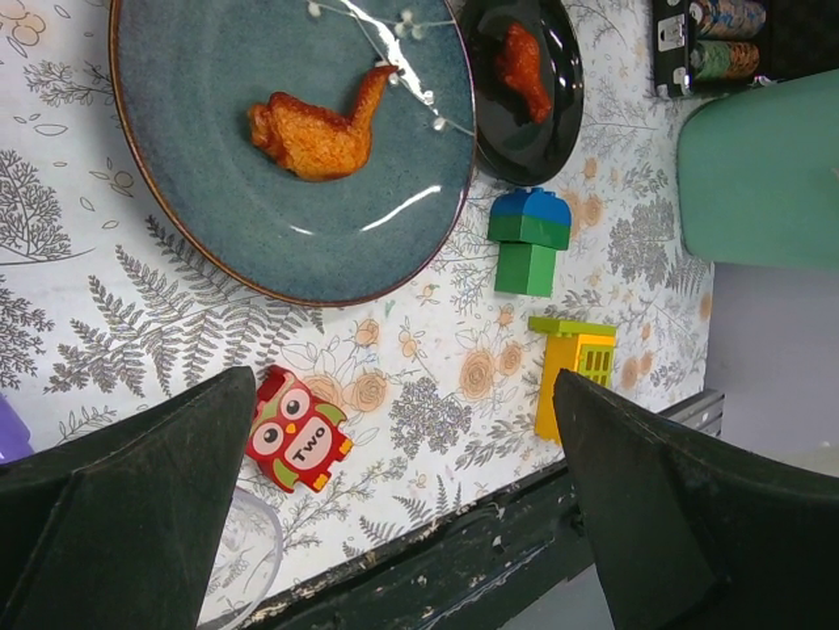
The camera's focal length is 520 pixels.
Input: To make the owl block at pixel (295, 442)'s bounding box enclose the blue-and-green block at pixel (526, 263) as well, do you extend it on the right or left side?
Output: Right
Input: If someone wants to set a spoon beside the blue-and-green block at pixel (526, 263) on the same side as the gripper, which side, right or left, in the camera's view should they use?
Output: Left
